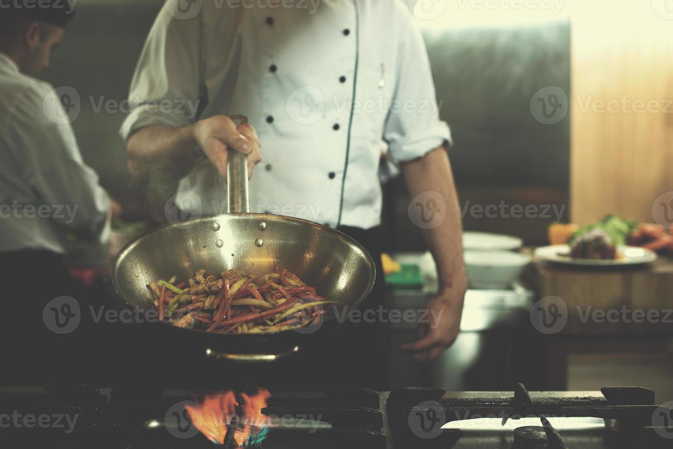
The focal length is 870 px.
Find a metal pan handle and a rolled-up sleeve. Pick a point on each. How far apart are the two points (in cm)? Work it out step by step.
Metal pan handle: pixel (237, 177), depth ≈ 123.9 cm
Rolled-up sleeve: pixel (413, 103), depth ≈ 162.6 cm
Difference in the image plane ≈ 32.6 cm
Depth difference = 162.6 − 123.9 = 38.7 cm
Total distance = √(difference in the image plane² + depth difference²) = √(32.6² + 38.7²) = 50.6 cm
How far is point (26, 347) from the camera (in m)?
1.796
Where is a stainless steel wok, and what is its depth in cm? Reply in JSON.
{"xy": [249, 255], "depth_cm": 128.3}
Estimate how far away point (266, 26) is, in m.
1.520
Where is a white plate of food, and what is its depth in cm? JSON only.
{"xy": [618, 258], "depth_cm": 201.2}
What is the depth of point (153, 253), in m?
1.227
